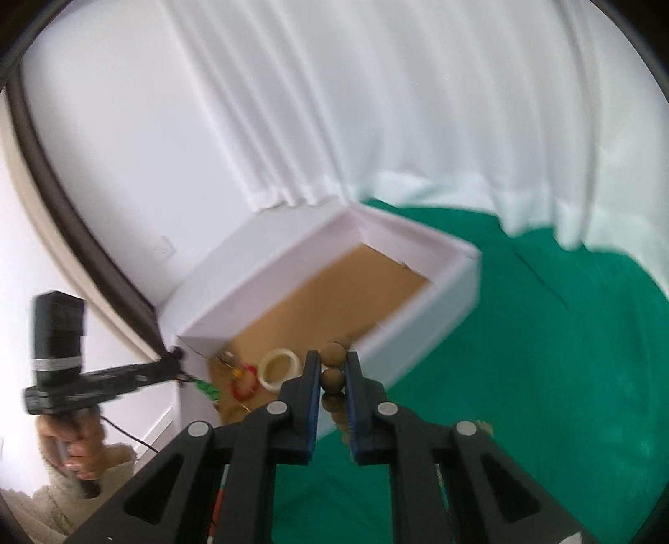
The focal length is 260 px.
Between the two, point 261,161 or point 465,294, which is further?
point 261,161

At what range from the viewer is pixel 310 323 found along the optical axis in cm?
46.3

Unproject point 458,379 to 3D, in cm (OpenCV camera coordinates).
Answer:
(16.0, 11.7, 28.2)

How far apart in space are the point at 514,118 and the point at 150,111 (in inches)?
47.08

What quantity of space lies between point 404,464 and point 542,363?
307mm

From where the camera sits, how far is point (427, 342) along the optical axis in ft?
1.015

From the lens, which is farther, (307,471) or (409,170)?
(409,170)

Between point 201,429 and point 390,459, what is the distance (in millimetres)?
66

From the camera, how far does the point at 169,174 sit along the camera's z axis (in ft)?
2.665

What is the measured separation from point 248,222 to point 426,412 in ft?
3.440

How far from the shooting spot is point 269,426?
78mm

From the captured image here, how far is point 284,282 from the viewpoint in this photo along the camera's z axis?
20.44 inches

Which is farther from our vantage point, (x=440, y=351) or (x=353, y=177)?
(x=353, y=177)

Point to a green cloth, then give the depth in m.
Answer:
(543, 376), 0.222 m

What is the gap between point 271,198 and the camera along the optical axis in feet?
3.351

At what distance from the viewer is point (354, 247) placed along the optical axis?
0.566 metres

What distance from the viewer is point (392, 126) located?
471mm

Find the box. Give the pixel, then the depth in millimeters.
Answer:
(418,330), 282 millimeters

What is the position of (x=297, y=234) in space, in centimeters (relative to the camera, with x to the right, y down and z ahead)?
(-10.4, -16.1, 76.9)

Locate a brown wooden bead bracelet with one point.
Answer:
(333, 365)
